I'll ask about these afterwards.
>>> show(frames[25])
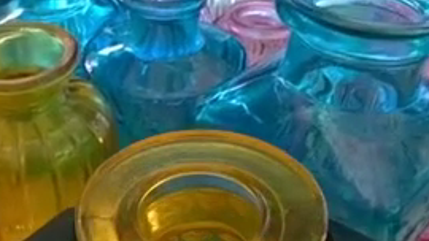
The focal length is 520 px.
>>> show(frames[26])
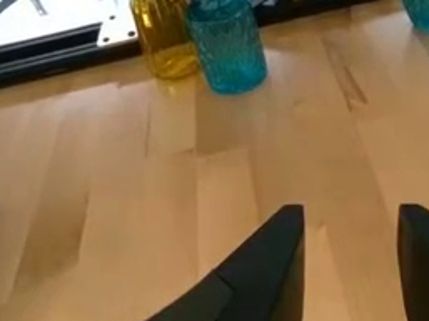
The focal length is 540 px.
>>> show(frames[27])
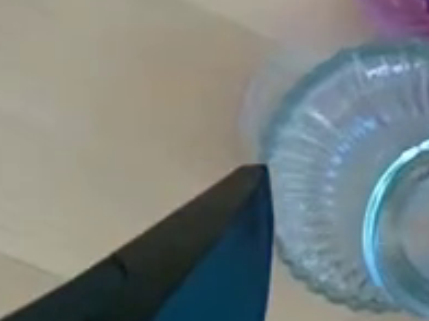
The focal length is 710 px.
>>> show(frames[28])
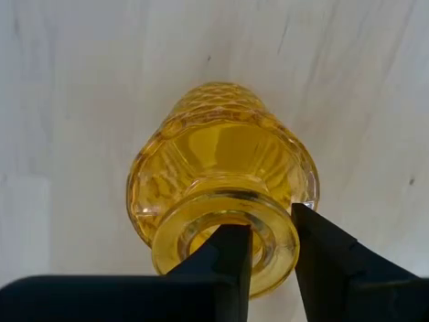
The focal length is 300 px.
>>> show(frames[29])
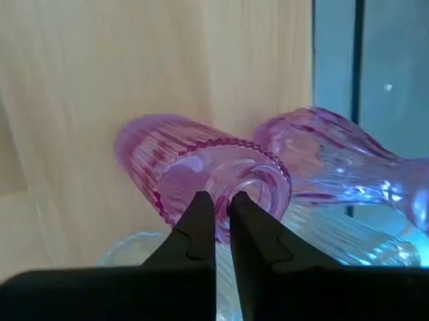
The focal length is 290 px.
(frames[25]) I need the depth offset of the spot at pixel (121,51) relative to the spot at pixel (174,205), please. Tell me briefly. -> Roughly 89 mm farther from the camera.
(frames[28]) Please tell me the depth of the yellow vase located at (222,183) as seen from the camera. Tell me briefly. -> Roughly 88 mm.
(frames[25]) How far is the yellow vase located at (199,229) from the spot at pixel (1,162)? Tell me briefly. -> approx 68 mm
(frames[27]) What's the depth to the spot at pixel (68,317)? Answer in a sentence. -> The spot at pixel (68,317) sits about 68 mm away.
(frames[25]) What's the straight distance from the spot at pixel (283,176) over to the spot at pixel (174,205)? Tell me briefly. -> Somewhere around 21 mm.
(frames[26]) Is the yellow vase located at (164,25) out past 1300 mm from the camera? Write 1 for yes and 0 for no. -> 0
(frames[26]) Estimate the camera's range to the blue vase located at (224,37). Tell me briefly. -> About 501 mm.
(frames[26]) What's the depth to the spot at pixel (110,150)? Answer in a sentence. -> It's 516 mm away.
